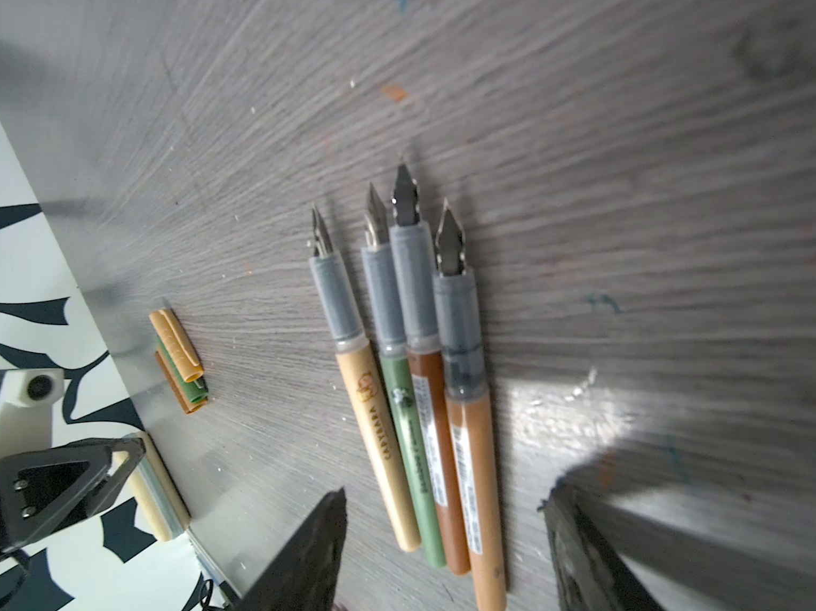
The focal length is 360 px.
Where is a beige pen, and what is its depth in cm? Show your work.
Location: (355, 356)
Opposite edges: (313, 222), (416, 549)
Size in pixels = sqrt((416 - 313)**2 + (549 - 222)**2) = 343 px
Actual size ~ 11.5 cm
Depth = focal length * actual size / size in pixels = 360 * 11.5 / 343 = 12.1 cm
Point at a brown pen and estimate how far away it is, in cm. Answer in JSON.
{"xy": [408, 233], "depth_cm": 8.7}
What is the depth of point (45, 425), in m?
0.33
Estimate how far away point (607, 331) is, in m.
0.07
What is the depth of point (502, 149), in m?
0.07
